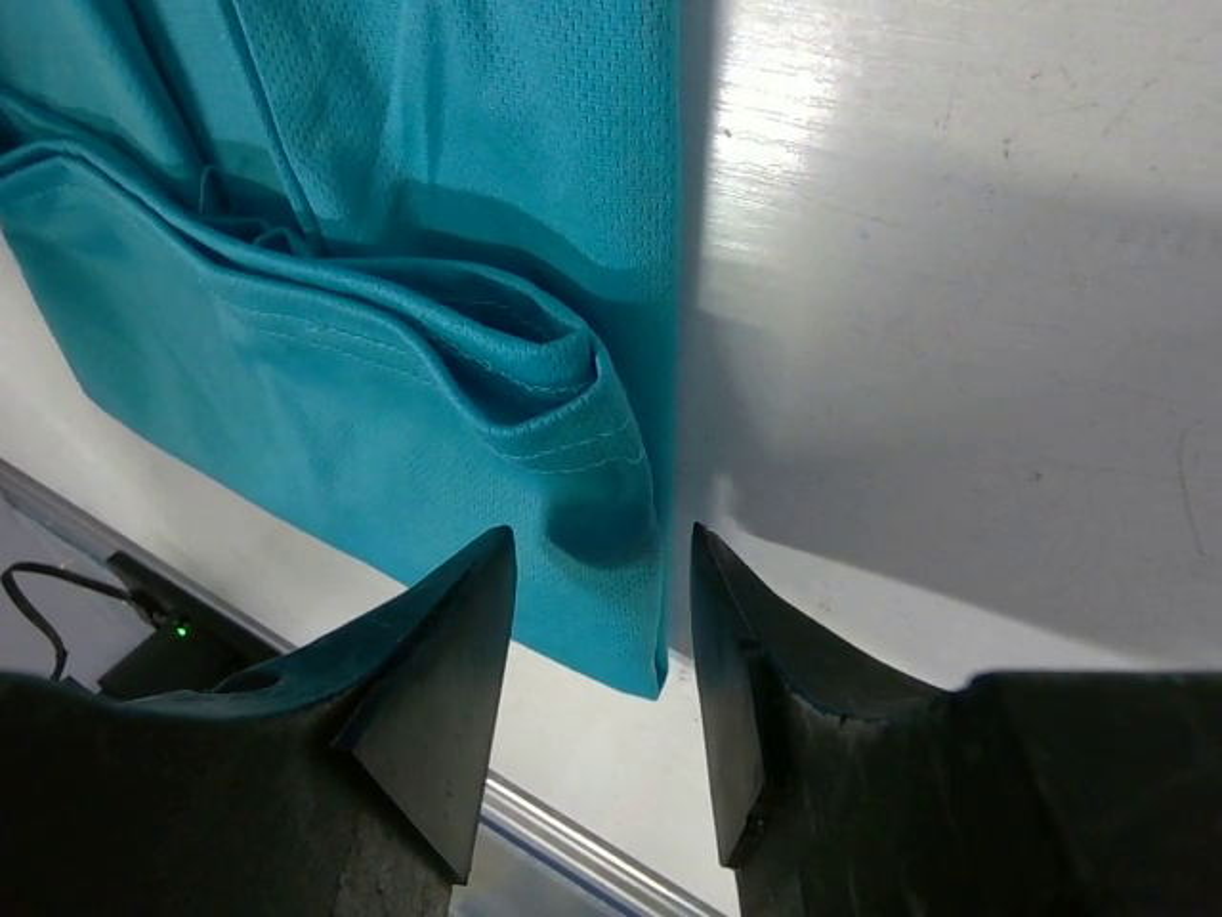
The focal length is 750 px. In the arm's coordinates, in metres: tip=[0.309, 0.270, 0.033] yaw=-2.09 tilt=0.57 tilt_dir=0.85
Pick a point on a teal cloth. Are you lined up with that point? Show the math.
Teal cloth: at (350, 247)
Going straight down, the gripper lands at: (604, 542)
Error right in the picture ≈ -0.057 m
Error up in the picture ≈ 0.048 m
Picture right, in the arm's axes = (cos(yaw), sin(yaw)) = (cos(-2.09), sin(-2.09)) = (-0.496, -0.868)
Picture up, in the arm's axes = (-sin(yaw), cos(yaw)) = (0.868, -0.496)
Move = error right × picture right + error up × picture up = -0.057 × (-0.496, -0.868) + 0.048 × (0.868, -0.496) = (0.070, 0.026) m
Target = tip + move = (0.309, 0.270) + (0.070, 0.026) = (0.379, 0.296) m
Distance to move = √(0.070² + 0.026²) = 0.075 m
Lined up (within 0.02 m)? 0.075 ≥ 0.02, so no
